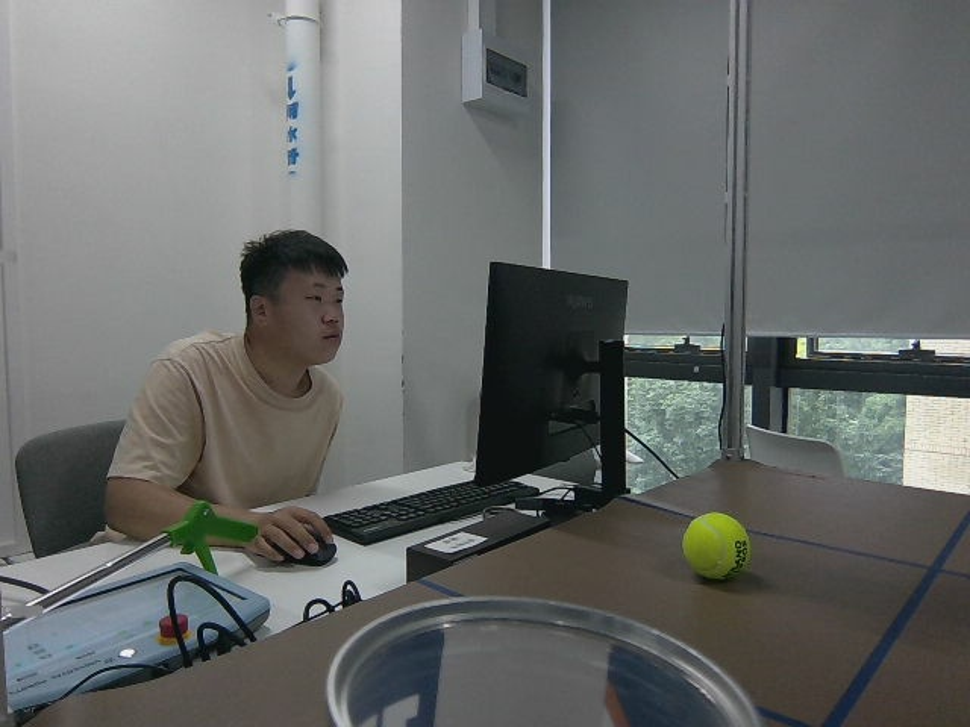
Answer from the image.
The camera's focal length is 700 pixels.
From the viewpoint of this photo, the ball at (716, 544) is 717 mm away.
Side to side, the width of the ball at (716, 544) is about 67 mm.
